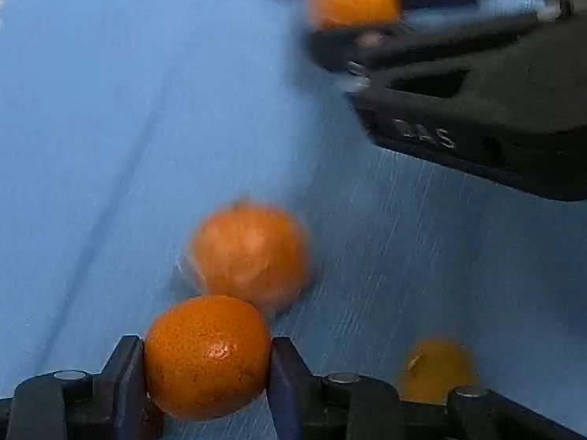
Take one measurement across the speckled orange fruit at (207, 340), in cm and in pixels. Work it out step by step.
Real span ≈ 3.2 cm
Endpoints: (205, 295), (211, 420)
Apparent span = √((211 − 205)² + (420 − 295)²) = 125 px
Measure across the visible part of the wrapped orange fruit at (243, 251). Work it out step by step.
Real span ≈ 3.9 cm
Endpoints: (194, 233), (311, 277)
Apparent span = √((311 − 194)² + (277 − 233)²) = 125 px
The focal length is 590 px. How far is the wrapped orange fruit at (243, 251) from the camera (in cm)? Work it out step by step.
Depth = focal length × real span ÷ apparent span = 590 × 3.9 ÷ 125 = 18.4 cm
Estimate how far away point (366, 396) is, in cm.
9.6
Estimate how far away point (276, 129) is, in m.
0.211
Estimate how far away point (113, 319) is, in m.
0.202
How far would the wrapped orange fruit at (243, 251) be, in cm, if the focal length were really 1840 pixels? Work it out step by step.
Depth = focal length × real span ÷ apparent span = 1840 × 3.9 ÷ 125 = 57.4 cm
